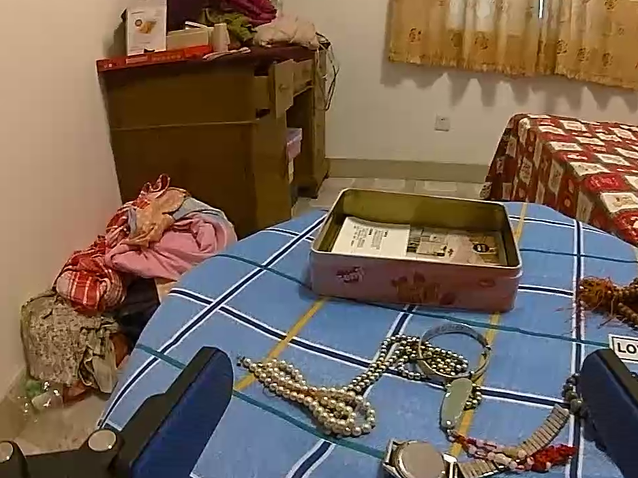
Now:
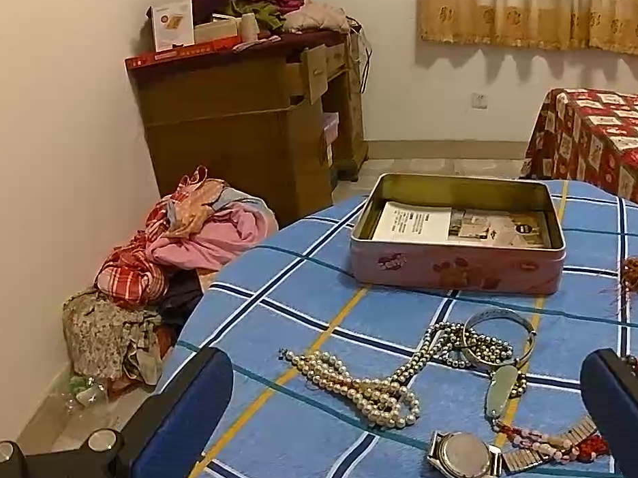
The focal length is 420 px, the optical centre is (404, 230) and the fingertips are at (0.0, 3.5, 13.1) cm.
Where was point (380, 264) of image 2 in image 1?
[338, 277]
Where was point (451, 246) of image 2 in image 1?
[410, 261]
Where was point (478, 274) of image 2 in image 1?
[435, 289]
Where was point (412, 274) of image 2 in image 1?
[369, 288]
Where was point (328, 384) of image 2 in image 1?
[285, 392]
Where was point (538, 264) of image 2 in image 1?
[495, 281]
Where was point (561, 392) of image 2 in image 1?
[516, 405]
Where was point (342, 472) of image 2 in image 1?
out of view
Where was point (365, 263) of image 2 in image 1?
[324, 275]
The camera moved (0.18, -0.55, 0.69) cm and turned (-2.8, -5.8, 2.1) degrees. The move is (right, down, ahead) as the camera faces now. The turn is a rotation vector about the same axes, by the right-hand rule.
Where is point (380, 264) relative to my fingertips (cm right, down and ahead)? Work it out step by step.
In image 1: (338, 277)
Lens distortion: small
Corrected for the turn = (338, 277) rotated by (2.8, 5.8, -2.1) degrees = (383, 257)
Shift in y = 257 - 264 = -7 px, too small to triangulate
Depth by eye: about 38.2 cm
Right of the camera = (x - centre x) * depth / focal length = (380 - 404) * 38.2 / 420 = -2.2 cm
Down from the camera = (y - centre y) * depth / focal length = (264 - 230) * 38.2 / 420 = 3.1 cm
Offset = (right, down, depth) - fingertips = (-2.2, 3.1, 38.2) - (0.0, 3.5, 13.1) = (-2.2, -0.4, 25.1) cm
Is that point where the fingertips would close? no
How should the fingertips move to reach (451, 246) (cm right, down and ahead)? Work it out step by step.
In image 1: (410, 261)
Lens distortion: small
Corrected for the turn = (410, 261) rotated by (2.8, 5.8, -2.1) degrees = (453, 240)
Shift in y = 240 - 246 = -6 px, too small to triangulate
Depth by eye: about 36.5 cm
Right of the camera = (x - centre x) * depth / focal length = (451 - 404) * 36.5 / 420 = 4.1 cm
Down from the camera = (y - centre y) * depth / focal length = (246 - 230) * 36.5 / 420 = 1.4 cm
Offset = (right, down, depth) - fingertips = (4.1, 1.4, 36.5) - (0.0, 3.5, 13.1) = (4.1, -2.1, 23.4) cm
Is that point where the fingertips would close? no
